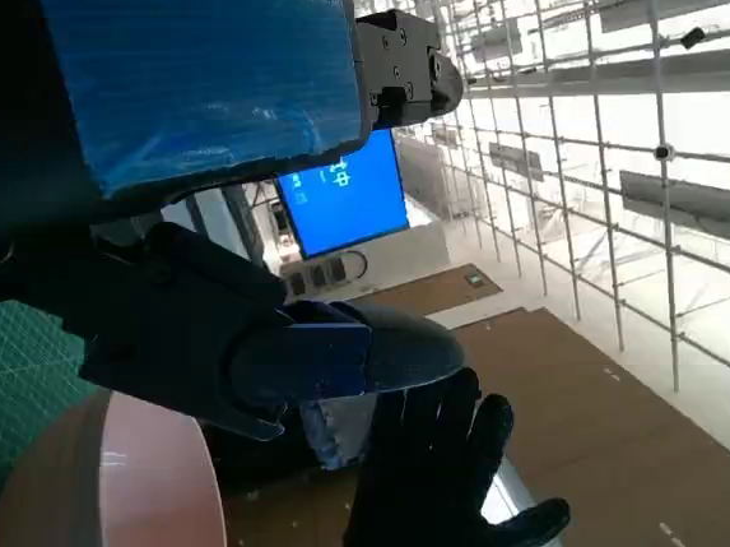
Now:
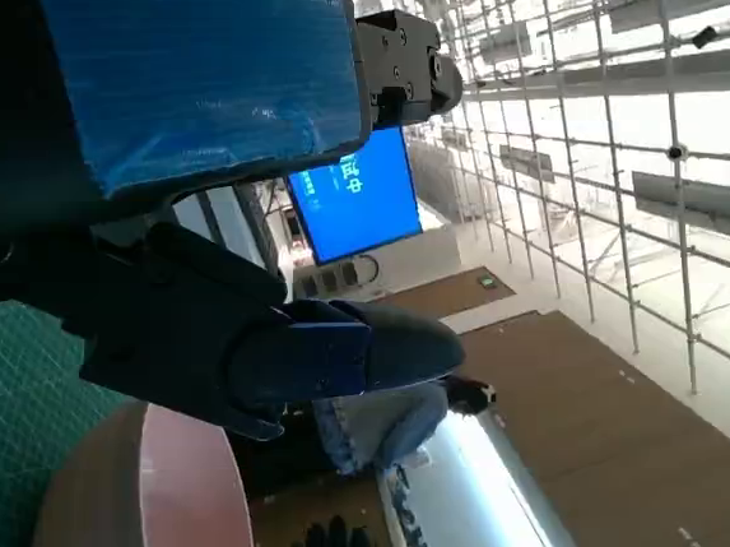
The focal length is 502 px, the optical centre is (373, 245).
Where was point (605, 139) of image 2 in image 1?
[594, 138]
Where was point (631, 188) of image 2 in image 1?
[618, 187]
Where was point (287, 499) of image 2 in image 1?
[271, 494]
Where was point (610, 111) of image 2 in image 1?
[599, 110]
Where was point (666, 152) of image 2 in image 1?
[654, 152]
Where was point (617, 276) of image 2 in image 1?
[603, 274]
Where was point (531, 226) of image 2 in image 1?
[519, 224]
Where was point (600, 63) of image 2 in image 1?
[590, 62]
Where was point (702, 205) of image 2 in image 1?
[687, 205]
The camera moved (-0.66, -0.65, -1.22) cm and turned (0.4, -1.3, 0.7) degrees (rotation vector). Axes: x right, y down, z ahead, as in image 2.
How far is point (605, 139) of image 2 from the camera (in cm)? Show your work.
Match in image 1: (594, 138)
Lens distortion: small
With the camera's turn undone = (594, 138) rotated by (-0.4, 1.3, -0.7) degrees = (606, 138)
Disparity in x = 606 − 605 = 1 px, too small to triangulate
Estimated depth ≈ 337.8 cm
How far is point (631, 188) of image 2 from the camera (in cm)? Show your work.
Match in image 1: (618, 187)
Lens distortion: small
With the camera's turn undone = (618, 187) rotated by (-0.4, 1.3, -0.7) degrees = (631, 187)
Disparity in y = 187 − 188 = -1 px, too small to triangulate
Estimated depth ≈ 330.6 cm
